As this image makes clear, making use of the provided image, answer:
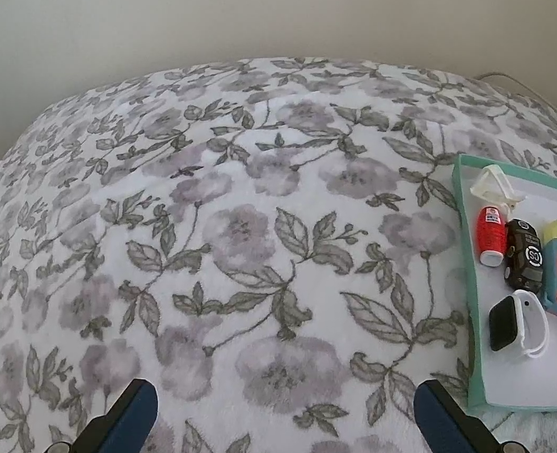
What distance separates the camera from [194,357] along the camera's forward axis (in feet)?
0.737

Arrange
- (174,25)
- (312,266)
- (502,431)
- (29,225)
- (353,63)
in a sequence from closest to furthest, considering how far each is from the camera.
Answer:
1. (502,431)
2. (312,266)
3. (29,225)
4. (353,63)
5. (174,25)

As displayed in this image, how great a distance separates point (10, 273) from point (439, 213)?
509mm

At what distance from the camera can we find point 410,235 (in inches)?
10.44

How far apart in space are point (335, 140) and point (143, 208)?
22.3cm

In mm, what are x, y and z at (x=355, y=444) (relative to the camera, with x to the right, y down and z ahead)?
(51, 139, 172)

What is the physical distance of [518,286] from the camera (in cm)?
20.7

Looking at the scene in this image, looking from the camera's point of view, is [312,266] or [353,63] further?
[353,63]

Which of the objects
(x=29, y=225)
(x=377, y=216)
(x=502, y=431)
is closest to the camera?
(x=502, y=431)

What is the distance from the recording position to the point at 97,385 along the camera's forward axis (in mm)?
217

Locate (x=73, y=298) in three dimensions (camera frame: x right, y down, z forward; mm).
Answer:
(-209, 63, 276)

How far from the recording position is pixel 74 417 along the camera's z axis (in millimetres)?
201

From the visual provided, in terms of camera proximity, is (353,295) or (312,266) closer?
(353,295)

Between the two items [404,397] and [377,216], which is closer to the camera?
[404,397]

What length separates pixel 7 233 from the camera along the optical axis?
37.4 centimetres

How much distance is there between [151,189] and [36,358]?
0.725 ft

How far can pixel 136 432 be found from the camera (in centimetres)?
8.1

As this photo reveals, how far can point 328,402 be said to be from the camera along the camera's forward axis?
0.193 meters

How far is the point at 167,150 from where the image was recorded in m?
0.392

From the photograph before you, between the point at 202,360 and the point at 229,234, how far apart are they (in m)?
0.115

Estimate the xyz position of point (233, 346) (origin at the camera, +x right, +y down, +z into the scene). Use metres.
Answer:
(-0.034, 0.088, 0.227)

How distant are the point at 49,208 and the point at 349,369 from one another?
43.2 cm

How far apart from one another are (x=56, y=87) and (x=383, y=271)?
894 millimetres
